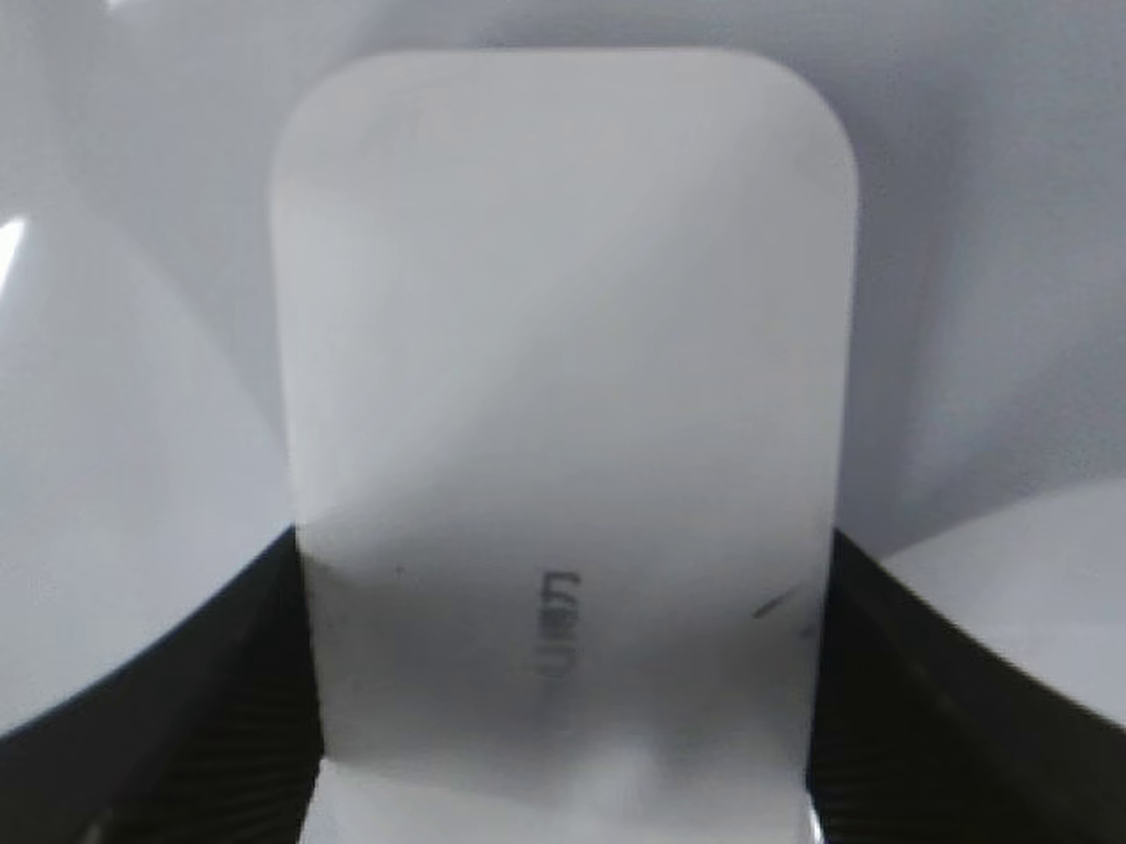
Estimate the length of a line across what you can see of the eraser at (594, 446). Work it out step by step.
True span ≈ 6.1 cm
Opposite edges: (289, 446), (838, 446)
Span in the image = 838 − 289 = 549 px
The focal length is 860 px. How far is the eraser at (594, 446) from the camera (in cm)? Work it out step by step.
Depth = focal length × true span ÷ span in the image = 860 × 6.1 ÷ 549 = 9.6 cm
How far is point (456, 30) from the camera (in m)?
0.121
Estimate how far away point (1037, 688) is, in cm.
7.8
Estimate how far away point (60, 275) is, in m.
0.140
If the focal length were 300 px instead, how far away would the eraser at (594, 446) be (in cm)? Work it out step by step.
Depth = focal length × true span ÷ span in the image = 300 × 6.1 ÷ 549 = 3.3 cm
